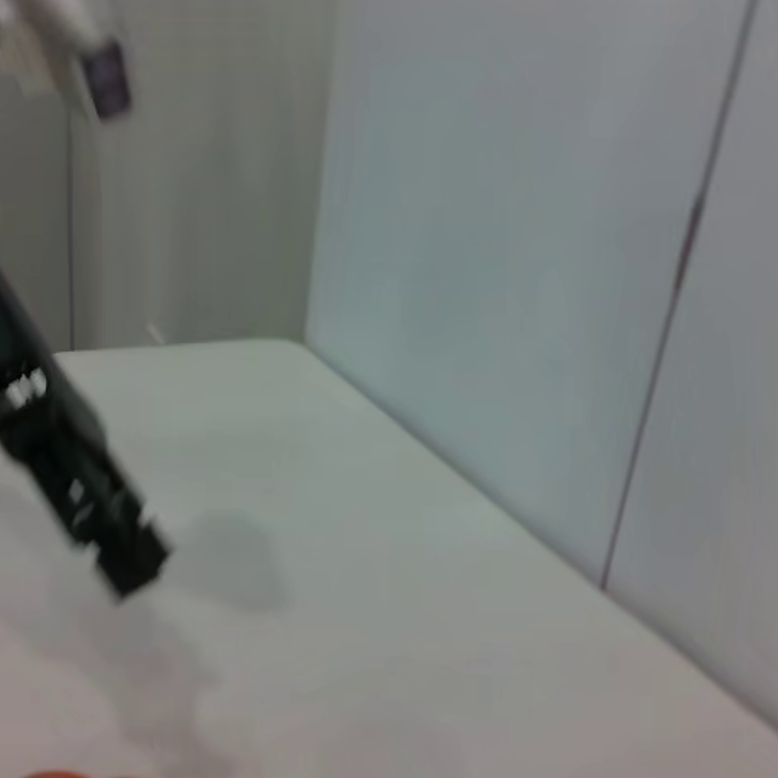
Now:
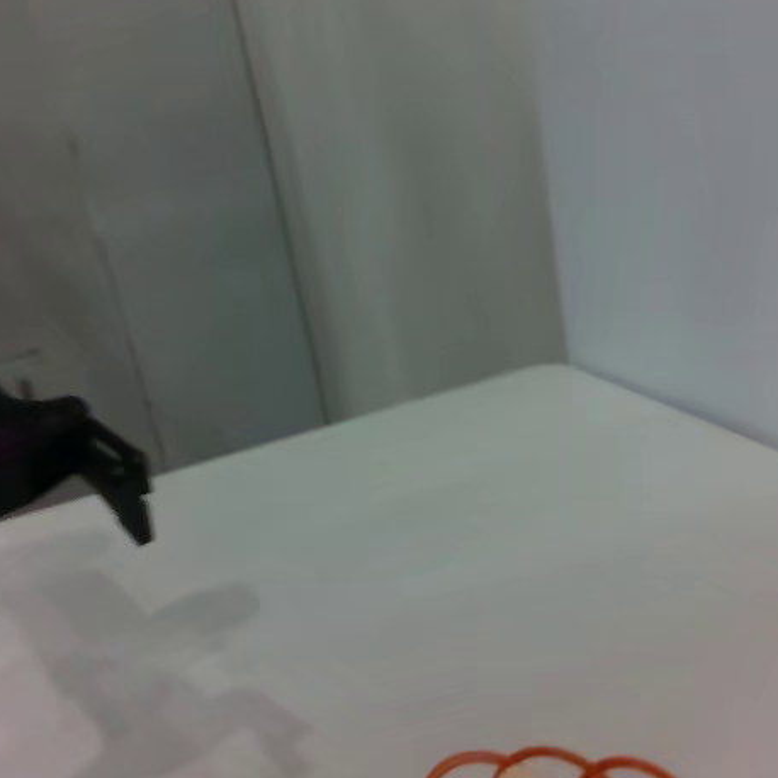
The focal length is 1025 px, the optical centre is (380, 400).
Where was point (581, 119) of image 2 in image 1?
[357, 109]
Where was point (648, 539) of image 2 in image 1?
[316, 551]
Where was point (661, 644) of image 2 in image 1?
[294, 667]
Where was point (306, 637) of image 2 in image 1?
out of view
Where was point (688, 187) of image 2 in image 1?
[437, 209]
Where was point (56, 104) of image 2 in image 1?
out of view
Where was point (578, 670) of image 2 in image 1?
[206, 683]
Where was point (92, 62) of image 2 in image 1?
out of view
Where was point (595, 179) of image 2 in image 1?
[358, 172]
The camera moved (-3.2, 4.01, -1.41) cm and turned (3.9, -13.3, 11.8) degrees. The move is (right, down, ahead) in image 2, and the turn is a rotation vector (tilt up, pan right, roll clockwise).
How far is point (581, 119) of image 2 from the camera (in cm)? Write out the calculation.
Same point in image 1: (357, 109)
Lens distortion: small
With the camera's turn undone = (357, 109) rotated by (-3.9, 13.3, -11.8) degrees = (542, 165)
Parallax in y = 165 − 119 = 46 px
Pixels from centre = 165 − 400 = -235 px
Depth = (focal length × move down − pixels from centre × move ahead) ÷ parallax = (1025 × 4.01 − (-235) × (-1.41)) ÷ 46 = (4110.25 − 331.35) ÷ 46 = 3778.9 ÷ 46 = 82.2 cm
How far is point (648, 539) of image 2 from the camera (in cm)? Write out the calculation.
Same point in image 1: (316, 551)
Lens distortion: small
With the camera's turn undone = (316, 551) rotated by (-3.9, 13.3, -11.8) degrees = (596, 611)
Parallax in y = 611 − 539 = 72 px
Pixels from centre = 611 − 400 = 211 px
Depth = (focal length × move down − pixels from centre × move ahead) ÷ parallax = (1025 × 4.01 − 211 × (-1.41)) ÷ 72 = (4110.25 − (-297.51)) ÷ 72 = 4407.76 ÷ 72 = 61.2 cm
